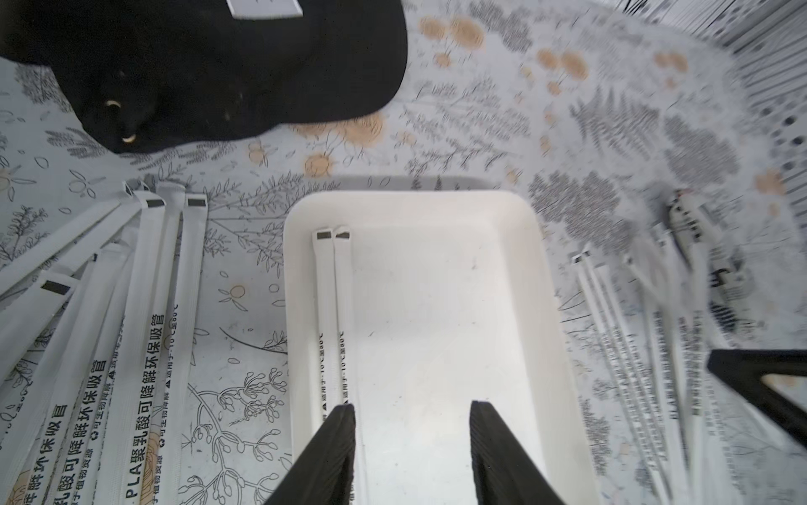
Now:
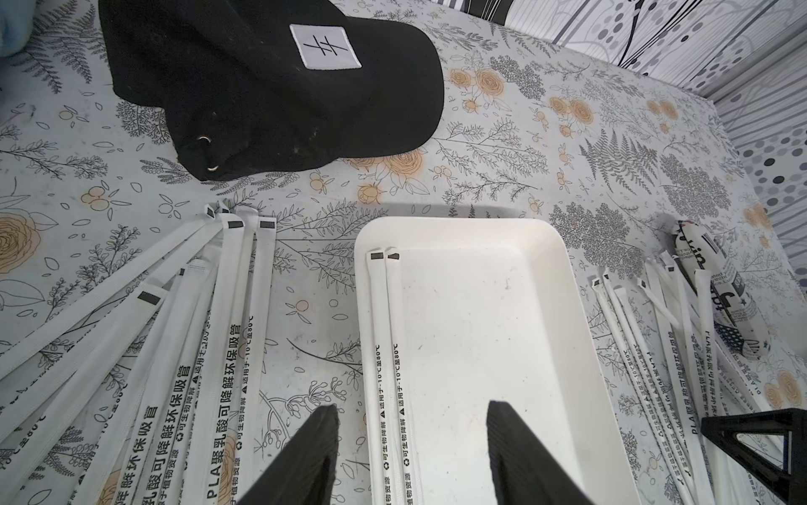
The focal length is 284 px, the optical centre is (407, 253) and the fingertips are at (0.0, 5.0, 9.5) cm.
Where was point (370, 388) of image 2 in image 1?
[312, 379]
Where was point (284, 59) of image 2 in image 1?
[193, 5]
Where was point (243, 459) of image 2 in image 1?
[167, 456]
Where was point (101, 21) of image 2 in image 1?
out of view
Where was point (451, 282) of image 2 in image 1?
[409, 263]
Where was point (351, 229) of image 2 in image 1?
[294, 206]
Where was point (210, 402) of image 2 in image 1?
[129, 398]
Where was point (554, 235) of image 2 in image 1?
[526, 210]
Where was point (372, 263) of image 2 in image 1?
[318, 243]
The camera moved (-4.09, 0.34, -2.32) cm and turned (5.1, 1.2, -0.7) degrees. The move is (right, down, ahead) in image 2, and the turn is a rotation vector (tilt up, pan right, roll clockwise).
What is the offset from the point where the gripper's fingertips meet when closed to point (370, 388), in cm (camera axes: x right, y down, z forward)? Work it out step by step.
Match in image 1: (312, 379)
Lens distortion: small
Corrected for the turn = (312, 379) rotated by (-5.1, -1.2, 0.7) degrees = (299, 410)
Disparity in x = 299 - 370 = -71 px
Pixels from centre = 299 - 407 = -108 px
Depth = (focal length · move right - pixels from centre · move ahead) / disparity = (284 · (-4.09) - (-108) · (-2.32)) / (-71) = (-1161.56 - 250.56) / (-71) = -1412.12 / (-71) = 19.9 cm
Right of the camera ≈ -2.6 cm
Down from the camera ≈ 8.8 cm
From the fingertips = (right, down, depth) - fingertips = (-2.6, 8.8, 19.9) - (0.0, 5.0, 9.5) = (-2.6, 3.8, 10.4) cm
Between the fingers? no
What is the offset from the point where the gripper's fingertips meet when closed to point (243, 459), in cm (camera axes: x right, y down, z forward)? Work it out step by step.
Match in image 1: (167, 456)
Lens distortion: small
Corrected for the turn = (167, 456) rotated by (-5.1, -1.2, 0.7) degrees = (136, 498)
Disparity in x = 136 - 243 = -107 px
Pixels from centre = 136 - 407 = -271 px
Depth = (focal length · move right - pixels from centre · move ahead) / disparity = (284 · (-4.09) - (-271) · (-2.32)) / (-107) = (-1161.56 - 628.72) / (-107) = -1790.28 / (-107) = 16.7 cm
Right of the camera ≈ -9.6 cm
Down from the camera ≈ 11.3 cm
From the fingertips = (right, down, depth) - fingertips = (-9.6, 11.3, 16.7) - (0.0, 5.0, 9.5) = (-9.6, 6.3, 7.2) cm
Between the fingers? no
